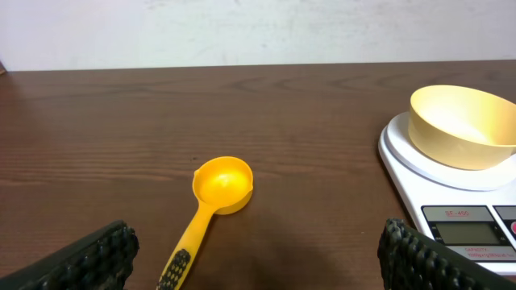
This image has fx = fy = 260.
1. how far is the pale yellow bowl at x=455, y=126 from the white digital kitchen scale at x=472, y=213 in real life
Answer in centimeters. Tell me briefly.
About 11.6 cm, straight-line.
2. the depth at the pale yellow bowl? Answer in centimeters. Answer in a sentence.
That's 31.9 cm.
